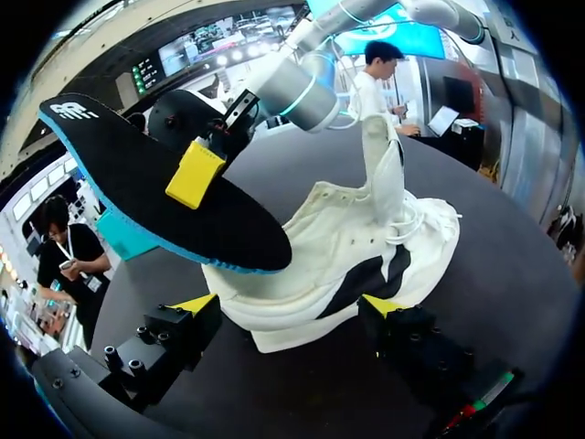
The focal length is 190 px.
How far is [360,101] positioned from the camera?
923mm

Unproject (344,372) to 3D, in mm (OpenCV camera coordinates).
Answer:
(50, 139, 136)

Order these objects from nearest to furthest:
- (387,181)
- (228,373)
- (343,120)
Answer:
(387,181) < (228,373) < (343,120)

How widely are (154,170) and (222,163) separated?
0.044 meters

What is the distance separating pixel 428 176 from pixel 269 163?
44.7cm

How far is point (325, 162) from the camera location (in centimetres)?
48.1

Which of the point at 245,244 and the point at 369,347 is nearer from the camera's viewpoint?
the point at 245,244

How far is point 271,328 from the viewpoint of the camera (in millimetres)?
142

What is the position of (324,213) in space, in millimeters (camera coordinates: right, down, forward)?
(29, -9, 164)

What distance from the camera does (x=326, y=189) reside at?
0.160 m

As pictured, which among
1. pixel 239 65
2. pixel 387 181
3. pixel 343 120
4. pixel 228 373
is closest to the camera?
pixel 387 181

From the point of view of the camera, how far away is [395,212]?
5.07 inches

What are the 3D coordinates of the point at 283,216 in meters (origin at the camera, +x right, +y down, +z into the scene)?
(-0.012, -0.014, 0.347)

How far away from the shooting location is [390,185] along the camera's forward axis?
0.341ft

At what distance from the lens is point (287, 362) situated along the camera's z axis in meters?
0.158

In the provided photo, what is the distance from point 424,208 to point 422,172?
0.267 meters

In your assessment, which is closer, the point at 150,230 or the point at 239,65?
the point at 150,230

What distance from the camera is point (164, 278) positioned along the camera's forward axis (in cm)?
29.8

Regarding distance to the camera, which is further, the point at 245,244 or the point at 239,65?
the point at 239,65

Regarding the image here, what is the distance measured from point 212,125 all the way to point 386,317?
7.30 inches

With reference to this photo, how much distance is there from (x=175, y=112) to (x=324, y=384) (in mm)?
299

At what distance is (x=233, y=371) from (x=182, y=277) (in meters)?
0.195

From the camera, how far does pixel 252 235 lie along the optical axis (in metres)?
0.118
